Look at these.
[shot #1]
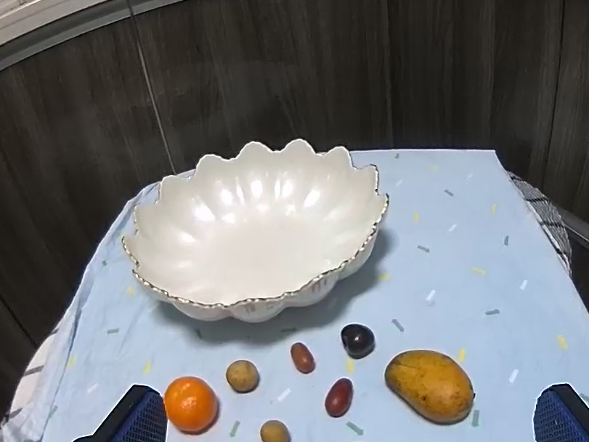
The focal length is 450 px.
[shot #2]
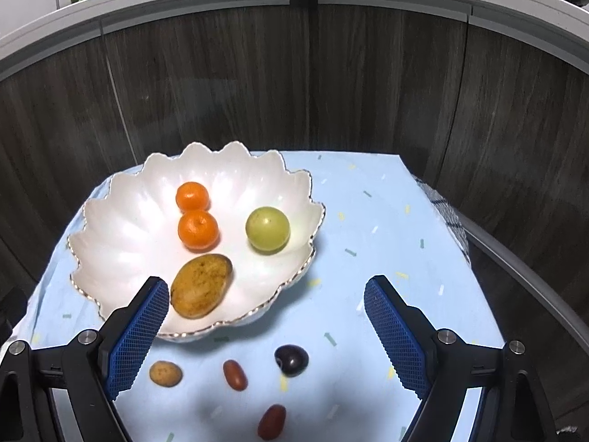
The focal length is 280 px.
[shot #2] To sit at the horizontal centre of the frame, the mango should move right.
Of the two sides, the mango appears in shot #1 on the right.
